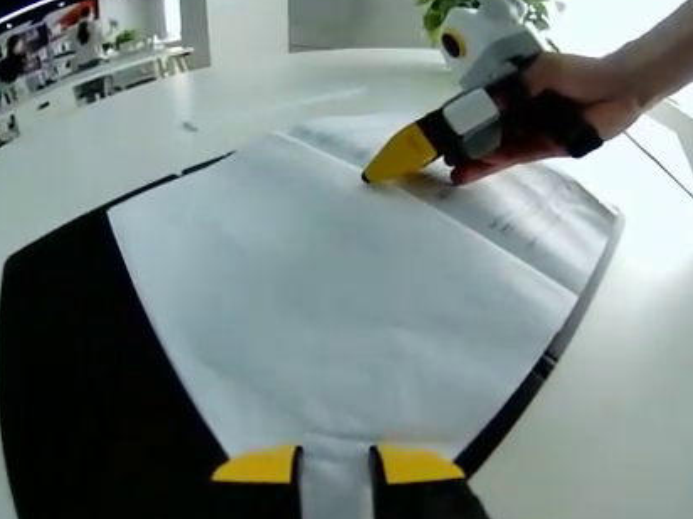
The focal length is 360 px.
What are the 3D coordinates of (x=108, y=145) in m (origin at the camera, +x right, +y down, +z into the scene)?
(-0.321, -0.163, 0.387)

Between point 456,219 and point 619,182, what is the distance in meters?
0.313

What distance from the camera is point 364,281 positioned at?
0.184m

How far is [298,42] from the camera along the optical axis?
3149 millimetres

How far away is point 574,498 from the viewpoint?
0.317ft

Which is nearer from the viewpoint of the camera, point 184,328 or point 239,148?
point 184,328

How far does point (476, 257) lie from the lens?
199mm

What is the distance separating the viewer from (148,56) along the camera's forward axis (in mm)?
1872

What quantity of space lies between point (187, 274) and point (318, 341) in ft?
0.295

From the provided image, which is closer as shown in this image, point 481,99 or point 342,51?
point 481,99

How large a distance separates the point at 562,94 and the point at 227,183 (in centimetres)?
26.8

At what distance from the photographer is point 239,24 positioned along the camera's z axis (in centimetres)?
223.7

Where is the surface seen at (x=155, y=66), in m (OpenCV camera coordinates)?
(-2.023, -2.141, 3.022)

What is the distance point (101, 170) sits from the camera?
32.1 cm

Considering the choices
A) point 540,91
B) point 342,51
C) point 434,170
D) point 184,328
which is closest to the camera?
point 184,328

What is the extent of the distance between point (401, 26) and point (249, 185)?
287.3cm

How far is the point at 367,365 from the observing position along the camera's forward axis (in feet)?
0.480

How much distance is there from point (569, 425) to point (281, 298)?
153 mm

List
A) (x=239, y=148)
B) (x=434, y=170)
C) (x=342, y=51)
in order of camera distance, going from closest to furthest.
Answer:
1. (x=434, y=170)
2. (x=239, y=148)
3. (x=342, y=51)

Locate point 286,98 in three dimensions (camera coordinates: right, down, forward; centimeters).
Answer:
(-9.0, -25.1, 50.4)

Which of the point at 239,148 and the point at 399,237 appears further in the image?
the point at 239,148

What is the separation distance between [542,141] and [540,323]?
0.147 metres

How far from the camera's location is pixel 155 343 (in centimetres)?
15.2
